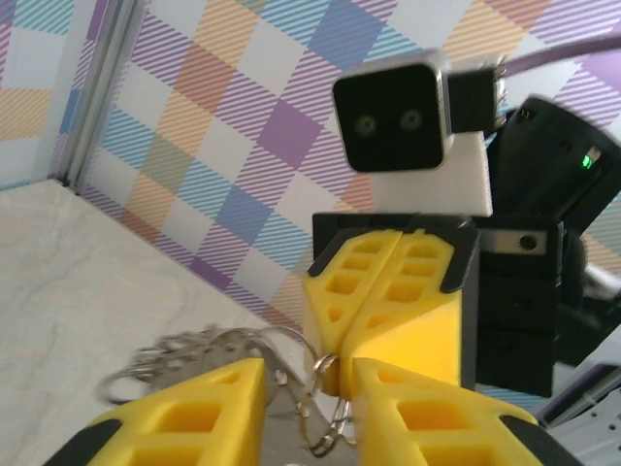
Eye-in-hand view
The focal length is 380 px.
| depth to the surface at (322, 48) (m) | 0.598 |
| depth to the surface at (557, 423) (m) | 0.682 |
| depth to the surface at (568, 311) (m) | 0.216 |
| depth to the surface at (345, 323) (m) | 0.102 |
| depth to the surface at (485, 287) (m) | 0.151 |
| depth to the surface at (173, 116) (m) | 0.689 |
